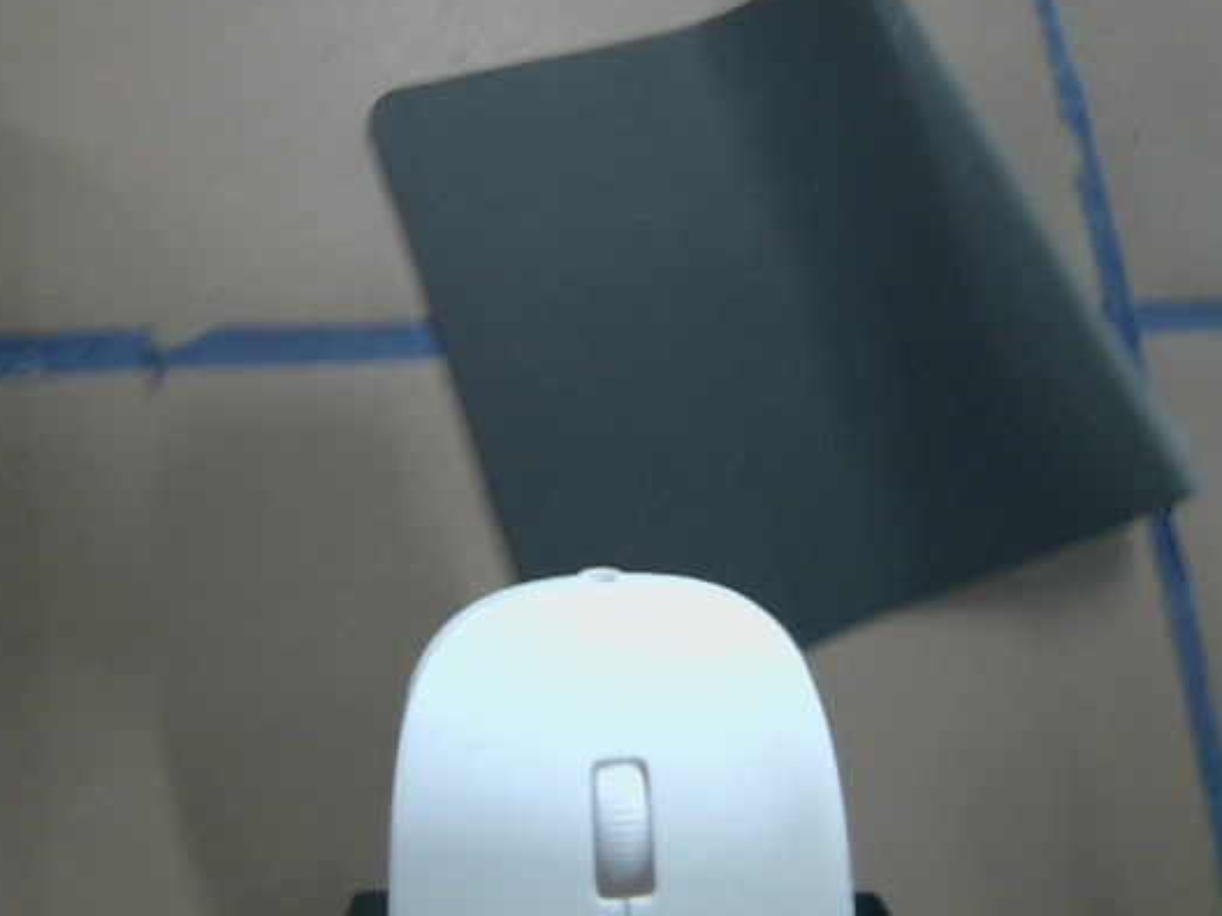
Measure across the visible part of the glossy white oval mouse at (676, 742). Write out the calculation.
Physical size: about 5.5 cm
Edges: (399, 742), (831, 742)
Apparent size = 831 - 399 = 432 px
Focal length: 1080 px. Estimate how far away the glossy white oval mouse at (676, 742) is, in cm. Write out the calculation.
Distance = focal length * physical size / apparent size = 1080 * 5.5 / 432 = 13.8 cm
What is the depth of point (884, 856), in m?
0.26
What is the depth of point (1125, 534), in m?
0.30
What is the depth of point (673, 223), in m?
0.28
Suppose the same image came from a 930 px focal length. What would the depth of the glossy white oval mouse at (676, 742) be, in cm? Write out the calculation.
Distance = focal length * physical size / apparent size = 930 * 5.5 / 432 = 11.8 cm
